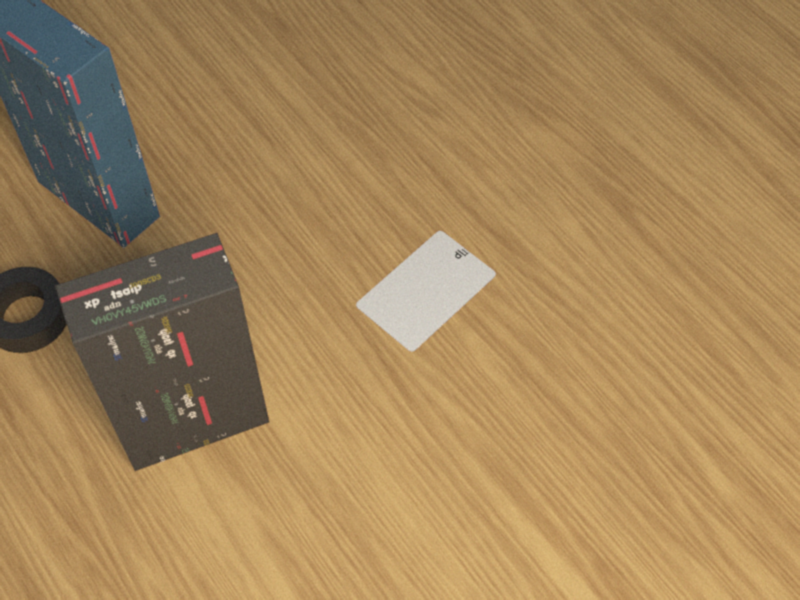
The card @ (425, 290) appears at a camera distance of 82.7 centimeters.
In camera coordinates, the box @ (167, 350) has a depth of 65.8 centimeters.
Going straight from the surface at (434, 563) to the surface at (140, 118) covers 41.0 centimeters.
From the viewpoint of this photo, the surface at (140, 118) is 90.9 centimeters away.
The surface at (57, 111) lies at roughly 74.2 centimeters from the camera.
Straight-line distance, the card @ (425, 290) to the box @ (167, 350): 22.5 centimeters.
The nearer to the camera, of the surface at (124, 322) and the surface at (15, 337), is the surface at (124, 322).
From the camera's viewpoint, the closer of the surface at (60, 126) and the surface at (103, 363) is the surface at (103, 363).
